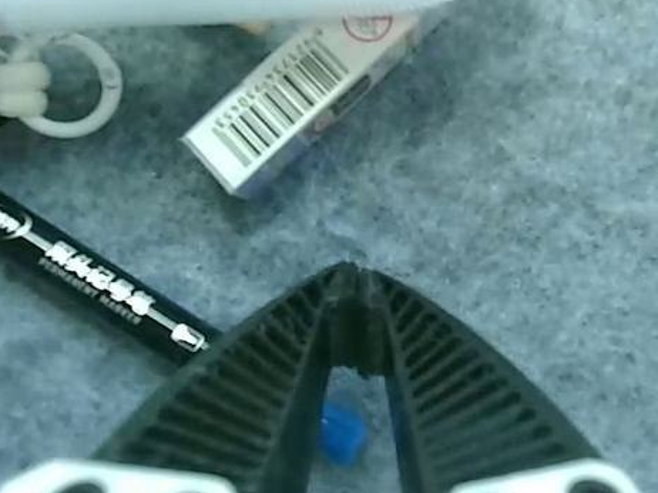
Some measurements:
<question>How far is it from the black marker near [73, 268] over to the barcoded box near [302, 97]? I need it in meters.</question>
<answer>It's about 0.057 m.</answer>
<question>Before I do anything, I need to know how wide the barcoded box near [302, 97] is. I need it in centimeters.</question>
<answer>Close to 1.9 cm.</answer>
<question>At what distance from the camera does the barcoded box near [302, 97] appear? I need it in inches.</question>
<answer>Maybe 4.9 in.</answer>
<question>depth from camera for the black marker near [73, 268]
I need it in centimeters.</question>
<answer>It's 12.7 cm away.</answer>
